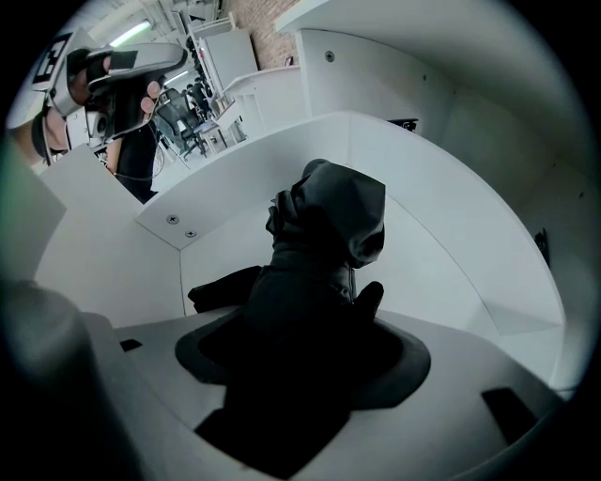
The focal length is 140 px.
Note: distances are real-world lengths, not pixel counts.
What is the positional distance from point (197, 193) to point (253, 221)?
0.066 m

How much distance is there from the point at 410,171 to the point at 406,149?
0.022m

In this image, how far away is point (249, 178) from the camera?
0.141 meters

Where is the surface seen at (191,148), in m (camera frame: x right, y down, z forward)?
(-2.026, -1.622, 1.983)

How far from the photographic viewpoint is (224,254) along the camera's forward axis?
0.141 meters

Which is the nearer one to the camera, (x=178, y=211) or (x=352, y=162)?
(x=178, y=211)

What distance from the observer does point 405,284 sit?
10.5cm

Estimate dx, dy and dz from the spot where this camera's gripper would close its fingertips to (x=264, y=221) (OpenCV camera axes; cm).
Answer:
(-3.4, -7.0, 5.0)

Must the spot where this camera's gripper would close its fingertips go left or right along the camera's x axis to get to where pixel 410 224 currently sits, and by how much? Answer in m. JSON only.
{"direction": "right", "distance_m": 0.128}

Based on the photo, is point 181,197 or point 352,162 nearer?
point 181,197

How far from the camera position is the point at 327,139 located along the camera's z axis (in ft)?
0.487

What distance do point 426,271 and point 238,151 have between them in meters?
0.211

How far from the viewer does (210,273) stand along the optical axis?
5.17 inches

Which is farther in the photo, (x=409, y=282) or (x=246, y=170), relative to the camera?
(x=246, y=170)

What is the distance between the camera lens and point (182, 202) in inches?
4.62

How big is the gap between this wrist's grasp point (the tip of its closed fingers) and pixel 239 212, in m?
0.120

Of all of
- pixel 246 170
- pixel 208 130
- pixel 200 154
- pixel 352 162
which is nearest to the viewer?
pixel 246 170

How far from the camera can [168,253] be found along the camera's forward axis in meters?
0.131

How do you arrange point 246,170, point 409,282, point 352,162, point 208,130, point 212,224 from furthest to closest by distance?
point 208,130
point 352,162
point 212,224
point 246,170
point 409,282

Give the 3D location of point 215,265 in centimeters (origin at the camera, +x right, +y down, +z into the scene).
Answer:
(-9.0, 3.1, 13.6)

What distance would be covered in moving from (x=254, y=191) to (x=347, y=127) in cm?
14.1

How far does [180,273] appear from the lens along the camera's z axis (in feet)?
0.441

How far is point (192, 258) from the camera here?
143 mm

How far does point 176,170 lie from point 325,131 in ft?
9.503

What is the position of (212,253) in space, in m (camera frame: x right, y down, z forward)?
(-0.099, 0.019, 0.144)

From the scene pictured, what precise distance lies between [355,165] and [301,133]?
9.1 cm
